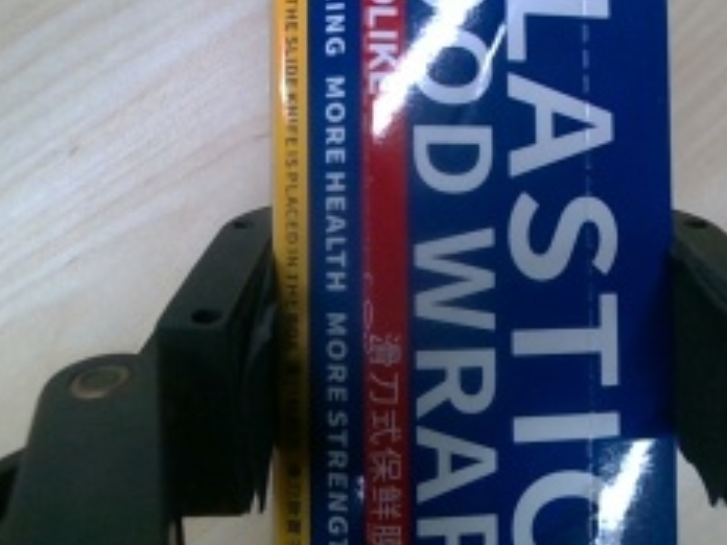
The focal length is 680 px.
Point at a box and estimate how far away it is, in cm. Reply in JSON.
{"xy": [474, 471], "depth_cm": 8.7}
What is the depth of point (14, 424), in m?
0.17
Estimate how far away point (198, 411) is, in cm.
7.2
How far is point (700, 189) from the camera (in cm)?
19.6
